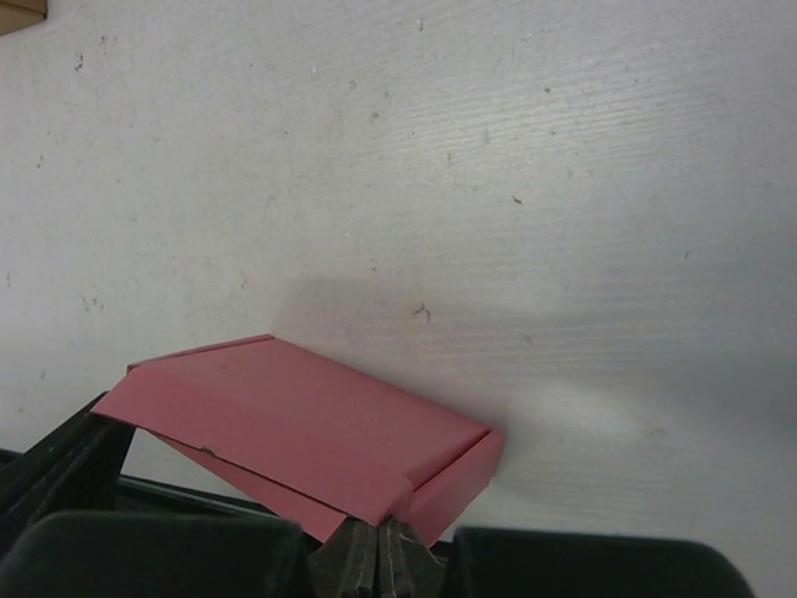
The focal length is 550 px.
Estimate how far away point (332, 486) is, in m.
0.160
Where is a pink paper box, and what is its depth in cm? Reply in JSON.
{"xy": [321, 440], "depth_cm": 17.5}
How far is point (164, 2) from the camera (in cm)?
27.8
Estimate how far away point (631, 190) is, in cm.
18.1
